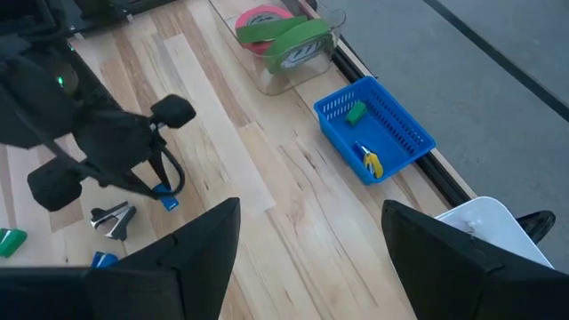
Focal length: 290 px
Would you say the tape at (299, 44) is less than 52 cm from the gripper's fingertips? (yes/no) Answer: yes
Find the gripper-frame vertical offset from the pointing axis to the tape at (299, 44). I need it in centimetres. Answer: up: 6.7
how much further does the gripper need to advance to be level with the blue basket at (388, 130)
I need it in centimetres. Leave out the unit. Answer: 36.5
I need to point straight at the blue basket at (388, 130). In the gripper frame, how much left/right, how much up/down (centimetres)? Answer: right: 15.7, down: 6.3
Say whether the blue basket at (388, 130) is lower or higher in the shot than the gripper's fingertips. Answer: higher
